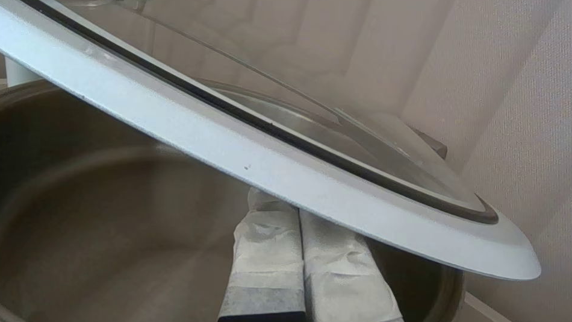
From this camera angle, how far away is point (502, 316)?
0.357 metres

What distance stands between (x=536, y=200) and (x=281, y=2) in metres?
0.339

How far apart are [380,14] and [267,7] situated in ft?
0.493

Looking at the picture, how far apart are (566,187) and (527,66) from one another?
0.332 feet

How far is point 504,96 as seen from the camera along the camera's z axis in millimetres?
339

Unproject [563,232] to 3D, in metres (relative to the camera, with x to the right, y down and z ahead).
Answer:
(0.223, 0.058, 0.320)

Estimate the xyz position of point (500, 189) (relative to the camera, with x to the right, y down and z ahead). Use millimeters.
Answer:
(186, 25, 346)

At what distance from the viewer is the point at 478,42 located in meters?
0.348

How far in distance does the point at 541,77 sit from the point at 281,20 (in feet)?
0.914

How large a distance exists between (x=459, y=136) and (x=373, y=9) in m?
0.154

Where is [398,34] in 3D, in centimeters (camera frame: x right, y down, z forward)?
(11.0, -12.3, 39.3)

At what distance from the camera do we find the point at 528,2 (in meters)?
0.323

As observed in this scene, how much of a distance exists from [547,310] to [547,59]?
207 mm

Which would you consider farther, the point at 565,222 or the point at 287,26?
the point at 287,26

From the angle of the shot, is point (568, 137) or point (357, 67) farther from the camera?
point (357, 67)

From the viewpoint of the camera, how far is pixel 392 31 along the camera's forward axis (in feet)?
1.298

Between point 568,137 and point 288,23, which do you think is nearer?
point 568,137

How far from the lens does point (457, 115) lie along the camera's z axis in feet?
1.197

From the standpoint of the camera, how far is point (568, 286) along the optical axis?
0.322 metres

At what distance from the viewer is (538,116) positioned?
32.4 centimetres

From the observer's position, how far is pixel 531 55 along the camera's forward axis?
32.4cm
